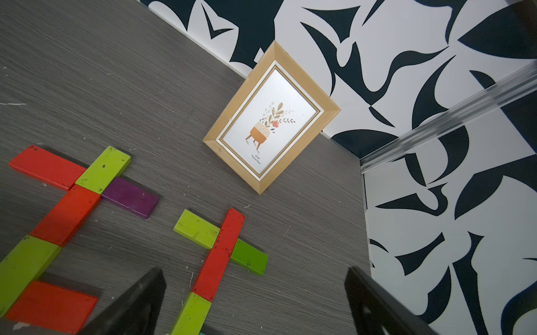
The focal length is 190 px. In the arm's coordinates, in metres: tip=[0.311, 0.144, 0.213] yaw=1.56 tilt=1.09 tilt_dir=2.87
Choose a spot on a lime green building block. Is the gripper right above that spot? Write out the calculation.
Lime green building block: at (196, 306)
Spot straight below the gripper: (194, 287)
Error right in the image ≈ 0.006 m
Error up in the image ≈ -0.019 m
Image right, in the arm's axes = (cos(yaw), sin(yaw)) = (cos(1.56), sin(1.56)) = (0.011, 1.000)
Image up, in the arm's axes = (-sin(yaw), cos(yaw)) = (-1.000, 0.011)
Move = error right × image right + error up × image up = 0.006 × (0.011, 1.000) + (-0.019) × (-1.000, 0.011) = (0.019, 0.006) m
Target = tip + move = (0.311, 0.144) + (0.019, 0.006) = (0.330, 0.150) m
Distance to move = √(0.019² + 0.006²) = 0.01992 m
Lined up (within 0.02 m)? 0.01992 < 0.02, so yes
